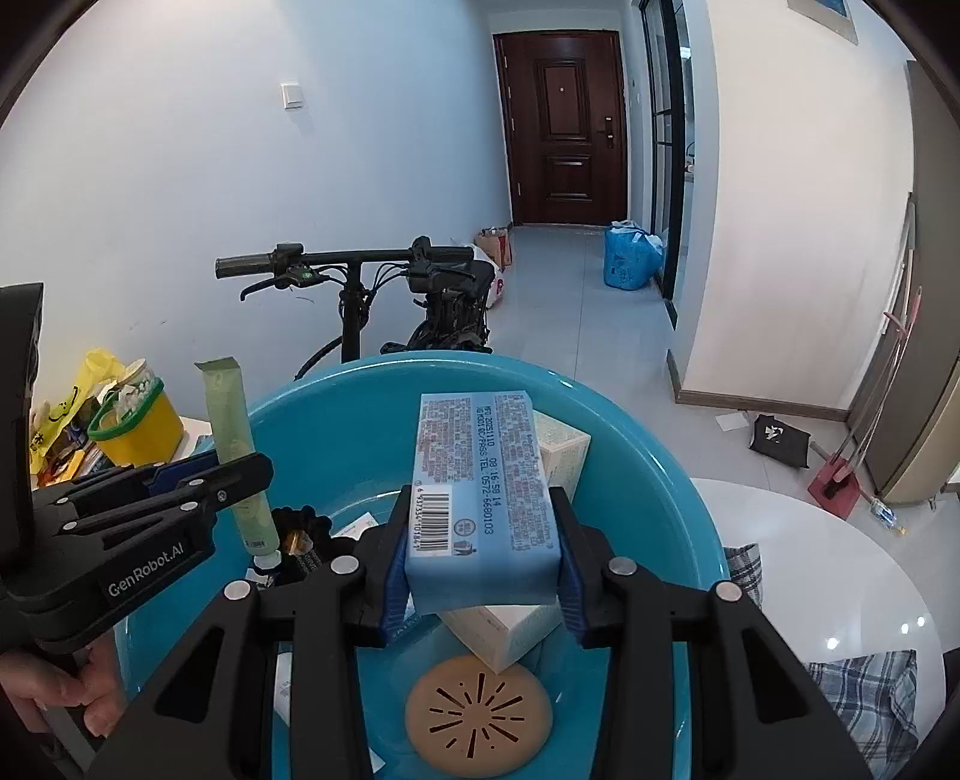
**How wide should I open the fingers to get around the blue tissue pack in cm?**
roughly 3.9 cm

**Estimate the camera's range to the round tan lid at [488, 708]. I need it in cm.**
roughly 14.9 cm

